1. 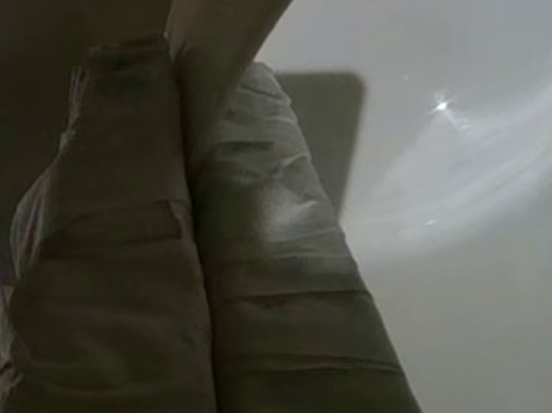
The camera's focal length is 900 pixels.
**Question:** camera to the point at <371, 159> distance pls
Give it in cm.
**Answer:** 19.3

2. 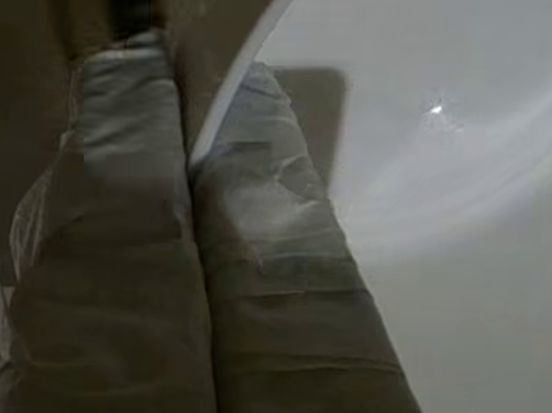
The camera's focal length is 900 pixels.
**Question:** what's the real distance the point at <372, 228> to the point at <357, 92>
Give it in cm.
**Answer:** 3.1

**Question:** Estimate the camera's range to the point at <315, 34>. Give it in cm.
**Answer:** 16.6

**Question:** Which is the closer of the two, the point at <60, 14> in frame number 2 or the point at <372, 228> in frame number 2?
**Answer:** point at <372, 228> in frame number 2

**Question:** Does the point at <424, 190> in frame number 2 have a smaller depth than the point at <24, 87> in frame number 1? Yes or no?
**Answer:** Yes

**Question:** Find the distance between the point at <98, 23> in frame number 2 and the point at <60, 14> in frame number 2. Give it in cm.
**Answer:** 1.2

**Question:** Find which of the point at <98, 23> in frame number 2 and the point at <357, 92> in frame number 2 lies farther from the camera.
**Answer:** point at <98, 23> in frame number 2

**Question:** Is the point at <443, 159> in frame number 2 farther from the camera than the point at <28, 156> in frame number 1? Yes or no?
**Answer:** No

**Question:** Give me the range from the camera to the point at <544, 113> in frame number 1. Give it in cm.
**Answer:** 20.0

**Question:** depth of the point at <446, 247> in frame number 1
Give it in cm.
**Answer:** 20.4

